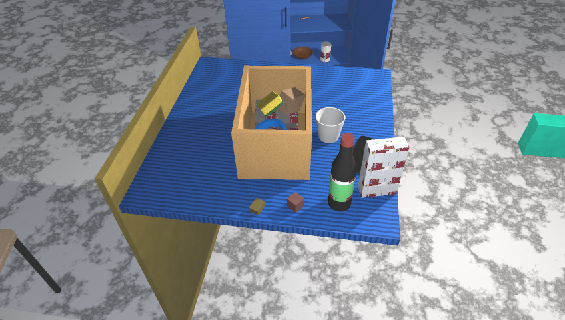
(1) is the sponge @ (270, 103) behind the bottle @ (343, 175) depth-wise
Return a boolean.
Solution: true
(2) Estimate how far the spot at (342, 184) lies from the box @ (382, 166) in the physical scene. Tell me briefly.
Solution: Close to 11.4 cm.
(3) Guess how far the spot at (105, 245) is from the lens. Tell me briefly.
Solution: 206.8 cm or so.
